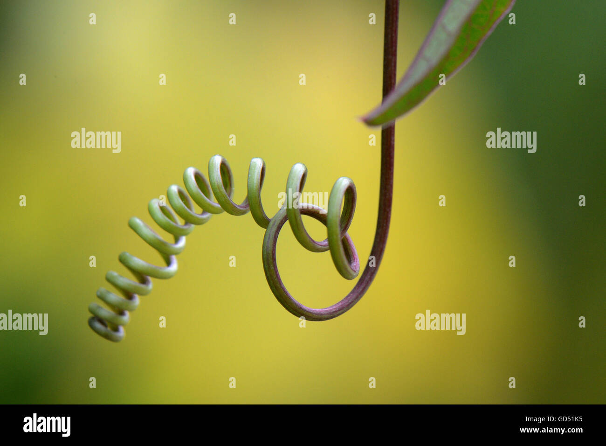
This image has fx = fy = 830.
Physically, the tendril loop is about thirty-eight millimetres in length.
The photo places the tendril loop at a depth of one hundred seven millimetres.
